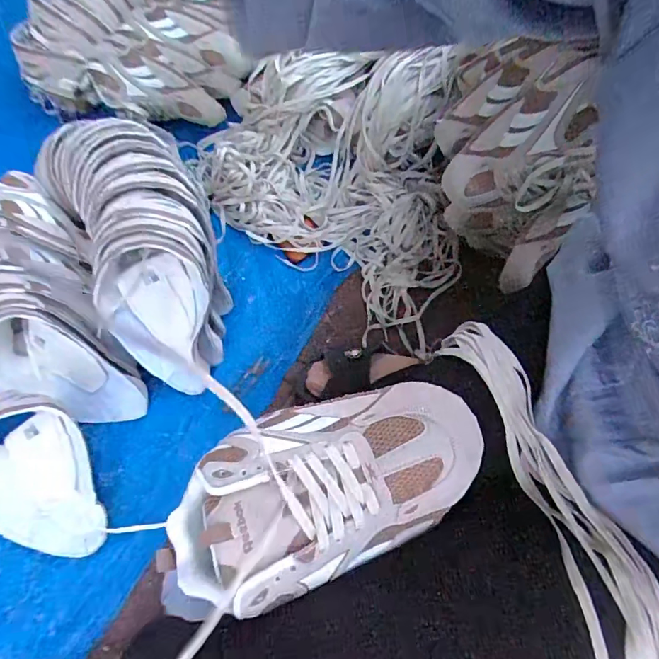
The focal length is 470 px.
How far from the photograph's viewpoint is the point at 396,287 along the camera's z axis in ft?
2.510

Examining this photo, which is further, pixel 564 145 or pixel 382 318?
pixel 382 318

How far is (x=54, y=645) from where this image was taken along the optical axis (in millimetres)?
617

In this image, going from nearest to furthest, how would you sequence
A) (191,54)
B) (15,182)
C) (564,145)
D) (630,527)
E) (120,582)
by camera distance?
(630,527), (564,145), (120,582), (15,182), (191,54)

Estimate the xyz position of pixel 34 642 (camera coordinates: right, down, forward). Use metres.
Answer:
(-0.377, 0.400, 0.618)

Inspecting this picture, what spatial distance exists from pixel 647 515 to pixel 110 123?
0.825 metres

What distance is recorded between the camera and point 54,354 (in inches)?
28.09

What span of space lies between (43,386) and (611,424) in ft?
2.510

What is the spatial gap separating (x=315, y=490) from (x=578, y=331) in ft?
0.768

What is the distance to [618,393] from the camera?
0.332 m

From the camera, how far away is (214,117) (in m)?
0.854

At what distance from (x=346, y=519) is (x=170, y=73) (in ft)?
2.589

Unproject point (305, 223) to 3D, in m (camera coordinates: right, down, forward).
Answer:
(-0.042, -0.188, 0.823)

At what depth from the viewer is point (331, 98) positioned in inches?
30.15

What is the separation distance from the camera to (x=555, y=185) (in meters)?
0.531

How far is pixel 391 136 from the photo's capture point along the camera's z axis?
2.509 feet

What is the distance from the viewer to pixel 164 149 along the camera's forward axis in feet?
2.350

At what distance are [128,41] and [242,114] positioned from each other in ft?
0.691

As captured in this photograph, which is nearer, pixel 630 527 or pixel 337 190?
pixel 630 527

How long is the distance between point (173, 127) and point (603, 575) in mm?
903

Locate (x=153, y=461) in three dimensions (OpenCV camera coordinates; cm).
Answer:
(-25.7, 19.3, 69.9)

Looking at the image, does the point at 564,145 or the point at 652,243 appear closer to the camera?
the point at 652,243

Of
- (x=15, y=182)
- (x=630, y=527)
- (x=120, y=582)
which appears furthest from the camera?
(x=15, y=182)
